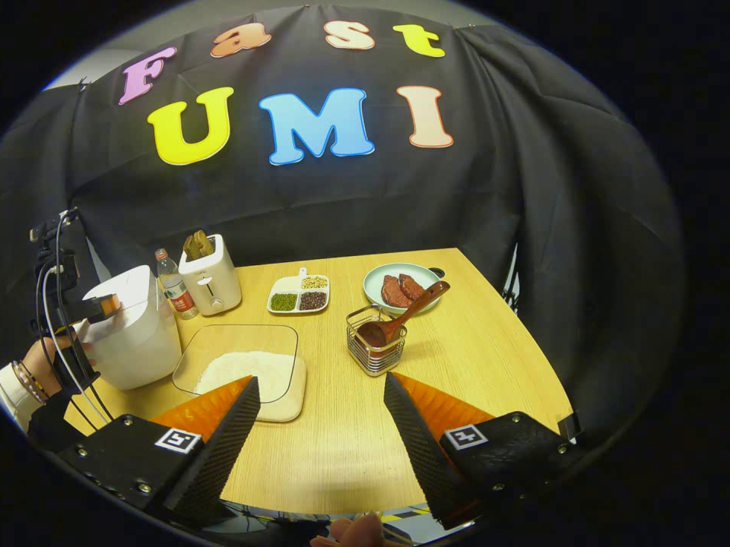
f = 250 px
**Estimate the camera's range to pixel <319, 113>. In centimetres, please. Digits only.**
61.2

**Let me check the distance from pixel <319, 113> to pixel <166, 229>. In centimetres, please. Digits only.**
70.9

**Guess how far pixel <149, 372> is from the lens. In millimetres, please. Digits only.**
303

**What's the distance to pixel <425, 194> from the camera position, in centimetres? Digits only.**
79.1

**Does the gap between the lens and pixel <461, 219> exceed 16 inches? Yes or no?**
yes

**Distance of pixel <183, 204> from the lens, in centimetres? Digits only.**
64.3

